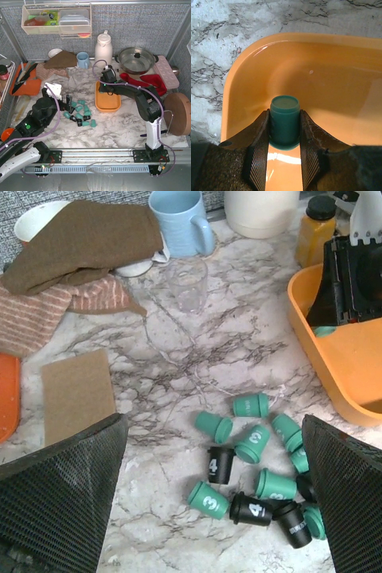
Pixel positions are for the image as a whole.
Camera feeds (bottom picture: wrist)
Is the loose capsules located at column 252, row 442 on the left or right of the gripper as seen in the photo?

right

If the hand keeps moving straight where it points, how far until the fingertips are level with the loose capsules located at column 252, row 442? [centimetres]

10.3 cm

